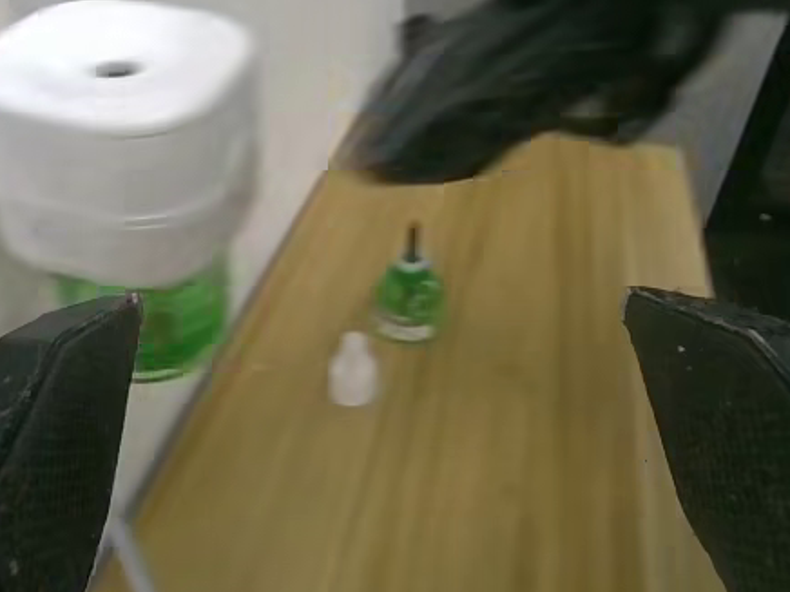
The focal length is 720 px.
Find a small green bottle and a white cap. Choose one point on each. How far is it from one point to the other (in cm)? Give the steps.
Small green bottle: pixel (410, 297), depth ~ 45.6 cm
White cap: pixel (350, 368), depth ~ 42.6 cm
Offset in the image plane ~ 5.6 cm
Depth offset = 45.6 - 42.6 = 3.0 cm
Straight-line distance = sqrt(offset in the image plane**2 + depth offset**2) = sqrt(5.6**2 + 3.0**2) = 6.4 cm
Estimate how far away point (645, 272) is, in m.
0.505
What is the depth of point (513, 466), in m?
0.380
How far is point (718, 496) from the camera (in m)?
0.079
